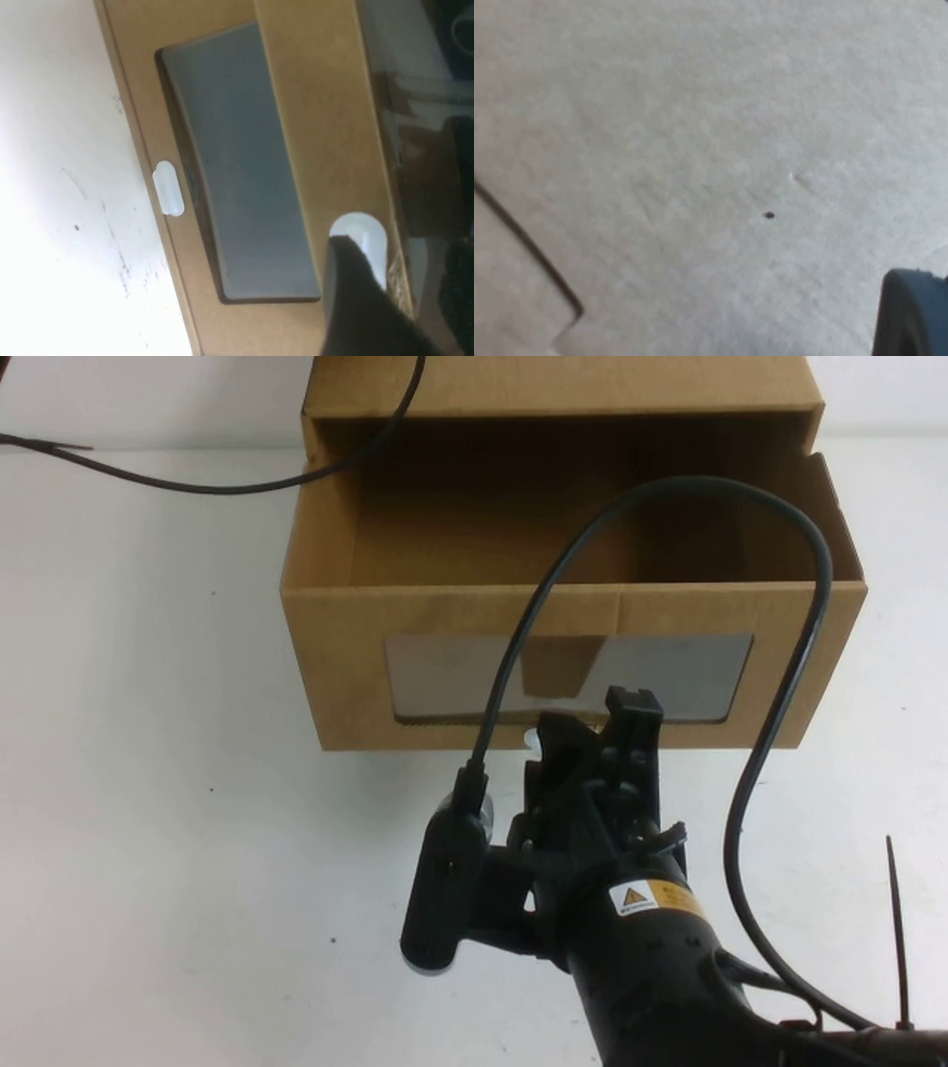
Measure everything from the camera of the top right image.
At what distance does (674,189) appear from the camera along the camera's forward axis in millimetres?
136

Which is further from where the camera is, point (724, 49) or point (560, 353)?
point (724, 49)

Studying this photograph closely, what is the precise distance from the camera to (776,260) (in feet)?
0.440

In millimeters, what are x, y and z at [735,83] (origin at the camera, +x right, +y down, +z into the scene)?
(6, -21, 174)

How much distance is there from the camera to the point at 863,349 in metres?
0.127

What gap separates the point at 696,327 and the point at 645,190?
0.028m

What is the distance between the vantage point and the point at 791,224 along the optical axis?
14.4 cm

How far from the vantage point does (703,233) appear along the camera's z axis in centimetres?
13.1

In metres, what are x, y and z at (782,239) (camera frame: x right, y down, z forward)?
(0.013, 0.011, 0.139)

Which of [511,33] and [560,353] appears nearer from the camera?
[560,353]

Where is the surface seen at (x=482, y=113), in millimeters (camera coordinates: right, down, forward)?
(-39, -11, 128)

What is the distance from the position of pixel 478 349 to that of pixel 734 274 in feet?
0.148

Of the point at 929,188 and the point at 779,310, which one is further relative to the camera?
the point at 929,188

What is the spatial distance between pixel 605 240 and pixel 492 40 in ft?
0.165

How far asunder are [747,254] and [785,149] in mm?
37

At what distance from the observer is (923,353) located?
9.3 centimetres

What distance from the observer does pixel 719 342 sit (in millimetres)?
115

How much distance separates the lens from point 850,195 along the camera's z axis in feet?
0.525

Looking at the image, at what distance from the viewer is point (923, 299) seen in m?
0.109
